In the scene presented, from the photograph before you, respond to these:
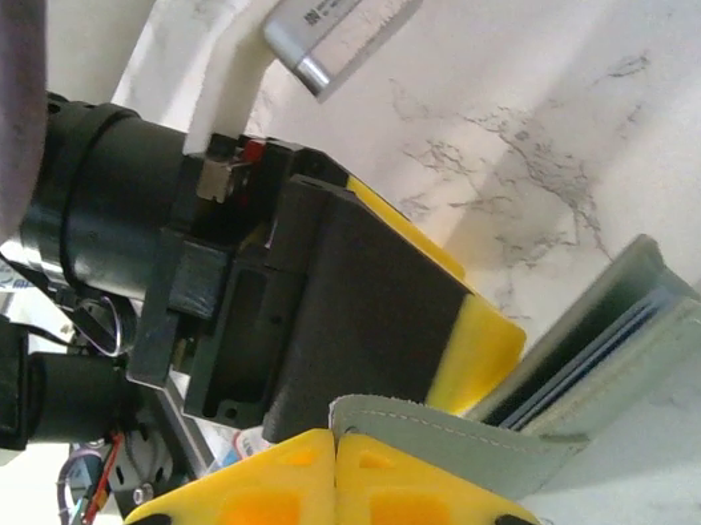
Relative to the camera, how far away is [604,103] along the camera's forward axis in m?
0.199

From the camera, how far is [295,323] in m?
0.120

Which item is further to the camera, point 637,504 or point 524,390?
point 637,504

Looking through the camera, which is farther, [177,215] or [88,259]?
[88,259]

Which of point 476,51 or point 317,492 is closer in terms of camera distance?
point 317,492

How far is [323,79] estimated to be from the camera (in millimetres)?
136

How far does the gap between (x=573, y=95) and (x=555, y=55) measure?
0.021 metres

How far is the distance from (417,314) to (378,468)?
0.044 m

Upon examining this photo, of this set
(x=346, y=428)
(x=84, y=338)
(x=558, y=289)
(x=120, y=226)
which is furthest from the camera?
(x=84, y=338)

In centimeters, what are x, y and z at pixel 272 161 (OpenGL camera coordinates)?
(-2.4, 3.0, -15.6)

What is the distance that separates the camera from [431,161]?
9.71 inches

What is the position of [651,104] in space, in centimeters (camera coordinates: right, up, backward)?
(10.7, 5.6, -18.8)

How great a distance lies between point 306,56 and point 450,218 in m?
0.119

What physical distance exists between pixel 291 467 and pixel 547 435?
3.48 inches

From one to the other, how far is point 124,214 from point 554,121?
0.541 feet

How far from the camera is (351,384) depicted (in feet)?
0.390

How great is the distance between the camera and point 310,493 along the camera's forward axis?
0.225ft

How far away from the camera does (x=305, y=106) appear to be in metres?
0.317

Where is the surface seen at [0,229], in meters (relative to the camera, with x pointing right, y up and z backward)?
(-0.084, 0.008, -0.121)

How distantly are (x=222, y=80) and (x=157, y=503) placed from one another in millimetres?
104

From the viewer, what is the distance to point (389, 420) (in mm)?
97

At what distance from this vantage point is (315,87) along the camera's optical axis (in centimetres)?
13.8

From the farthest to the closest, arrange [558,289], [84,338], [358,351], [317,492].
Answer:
[84,338] → [558,289] → [358,351] → [317,492]
